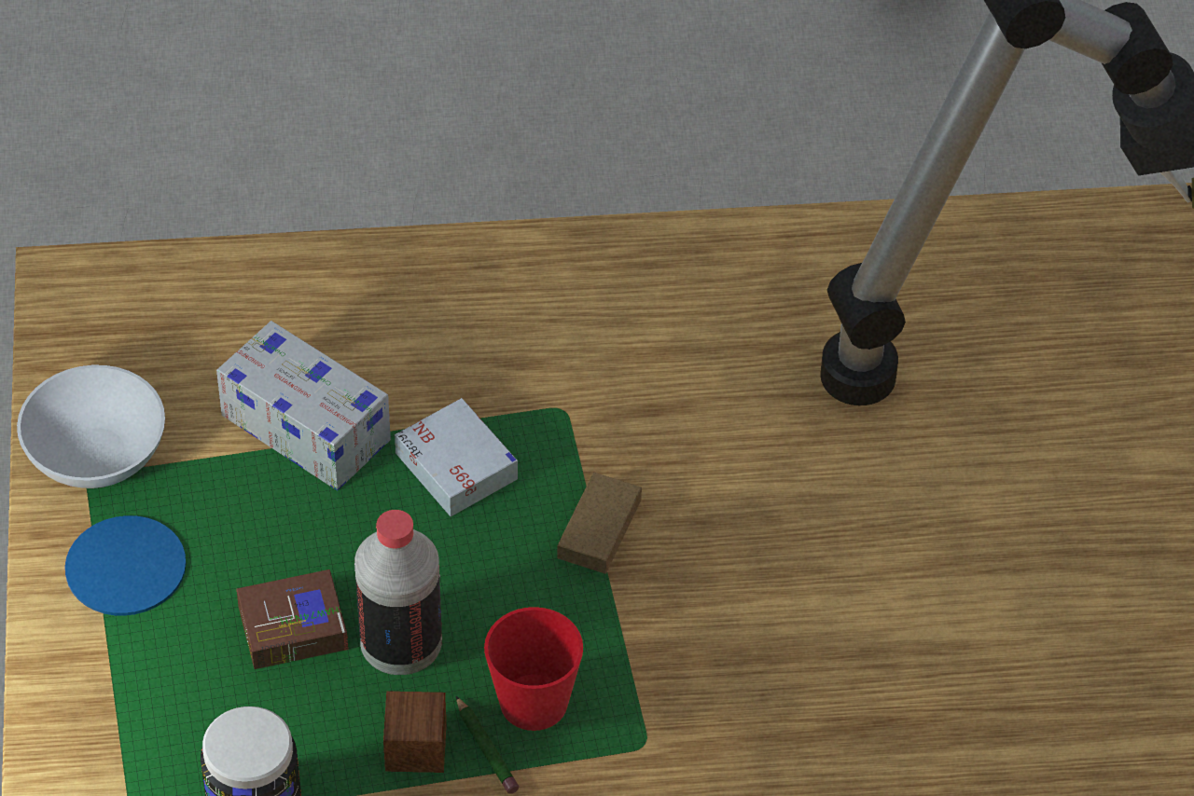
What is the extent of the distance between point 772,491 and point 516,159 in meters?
1.249

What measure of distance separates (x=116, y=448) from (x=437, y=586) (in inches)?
14.72

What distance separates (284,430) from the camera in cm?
307.0

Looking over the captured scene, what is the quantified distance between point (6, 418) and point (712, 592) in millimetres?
1252

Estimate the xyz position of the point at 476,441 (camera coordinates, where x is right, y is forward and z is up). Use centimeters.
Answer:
(-10.7, 308.1, -3.8)

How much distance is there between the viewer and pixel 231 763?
9.140 feet

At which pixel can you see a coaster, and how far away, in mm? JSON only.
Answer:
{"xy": [125, 565], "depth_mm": 3022}

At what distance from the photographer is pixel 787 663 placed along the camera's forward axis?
2.972 m

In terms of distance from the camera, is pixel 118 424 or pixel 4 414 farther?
pixel 4 414

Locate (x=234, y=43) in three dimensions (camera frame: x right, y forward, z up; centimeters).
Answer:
(-45.5, 436.9, 44.5)

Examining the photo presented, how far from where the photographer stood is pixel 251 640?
294.5cm

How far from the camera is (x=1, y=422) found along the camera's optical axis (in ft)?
13.077

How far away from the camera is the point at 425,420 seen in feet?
10.153

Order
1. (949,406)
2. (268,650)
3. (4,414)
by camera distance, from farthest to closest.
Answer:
1. (4,414)
2. (949,406)
3. (268,650)

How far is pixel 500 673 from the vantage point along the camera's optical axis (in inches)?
115.18

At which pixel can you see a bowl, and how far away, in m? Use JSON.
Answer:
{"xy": [91, 425], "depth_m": 3.117}

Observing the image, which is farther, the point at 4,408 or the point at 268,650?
the point at 4,408

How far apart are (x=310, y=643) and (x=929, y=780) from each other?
0.534 meters

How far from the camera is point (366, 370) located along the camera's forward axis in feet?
10.390
